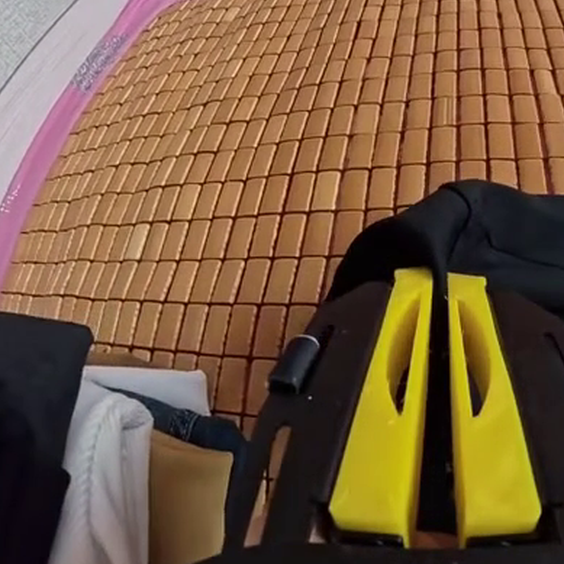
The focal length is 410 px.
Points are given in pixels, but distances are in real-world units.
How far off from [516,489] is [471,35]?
0.479 meters

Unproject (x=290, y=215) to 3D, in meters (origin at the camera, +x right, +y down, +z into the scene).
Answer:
(0.006, -0.057, 0.358)

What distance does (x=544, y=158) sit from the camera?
10.97 inches

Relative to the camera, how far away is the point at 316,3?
20.90 inches

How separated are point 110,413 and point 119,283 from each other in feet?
0.838

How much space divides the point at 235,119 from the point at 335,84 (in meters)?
0.119

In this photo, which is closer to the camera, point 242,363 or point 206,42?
point 242,363

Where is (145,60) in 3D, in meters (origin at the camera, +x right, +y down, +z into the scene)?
(-0.254, -0.353, 0.639)

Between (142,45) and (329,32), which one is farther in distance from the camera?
(142,45)

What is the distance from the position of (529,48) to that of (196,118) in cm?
39.5

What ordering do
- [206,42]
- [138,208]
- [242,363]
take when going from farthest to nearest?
[206,42] → [138,208] → [242,363]

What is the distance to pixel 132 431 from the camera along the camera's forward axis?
0.196 metres

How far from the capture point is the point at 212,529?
0.197 metres

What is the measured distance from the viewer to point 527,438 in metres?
0.062

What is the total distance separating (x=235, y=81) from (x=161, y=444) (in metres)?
0.429

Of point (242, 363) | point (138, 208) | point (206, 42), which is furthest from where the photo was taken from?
point (206, 42)

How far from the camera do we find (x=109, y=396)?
0.190 m

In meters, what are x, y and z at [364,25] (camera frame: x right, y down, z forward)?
(0.080, -0.322, 0.453)

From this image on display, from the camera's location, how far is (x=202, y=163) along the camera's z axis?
1.446 ft

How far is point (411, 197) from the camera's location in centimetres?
31.4

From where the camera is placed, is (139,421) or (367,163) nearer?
(139,421)

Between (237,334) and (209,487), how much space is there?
0.464 ft

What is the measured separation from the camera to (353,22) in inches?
18.25
